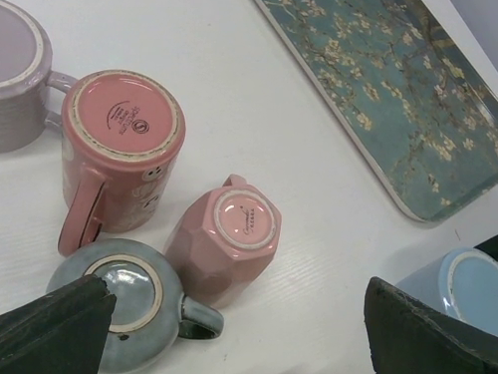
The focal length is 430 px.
In an image editor, if I drag the gripper horizontally until it overlaps the patterned pink mug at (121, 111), which direction, left or right, do I drag? left
Which way should the patterned pink mug slide to reach the nearer side edge of the photo, right or left? left
